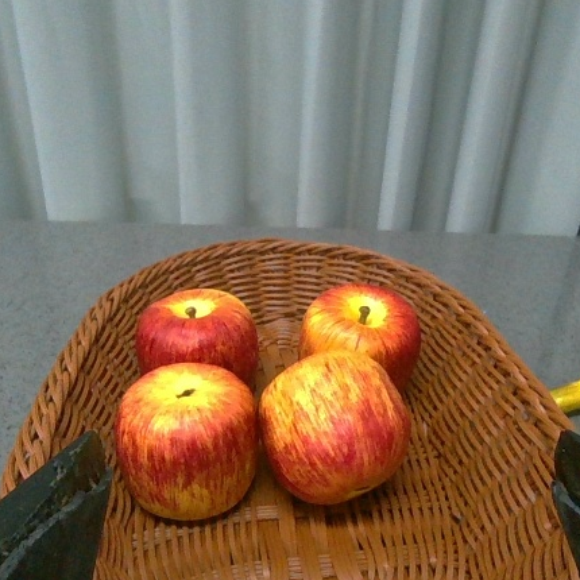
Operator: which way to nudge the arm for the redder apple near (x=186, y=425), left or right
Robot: left
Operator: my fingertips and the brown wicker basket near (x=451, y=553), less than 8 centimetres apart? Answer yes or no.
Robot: No
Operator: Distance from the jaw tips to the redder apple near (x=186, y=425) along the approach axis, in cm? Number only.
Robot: 9.8
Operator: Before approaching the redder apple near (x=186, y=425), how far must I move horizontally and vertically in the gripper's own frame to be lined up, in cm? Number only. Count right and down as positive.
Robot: -4.5, 8.0
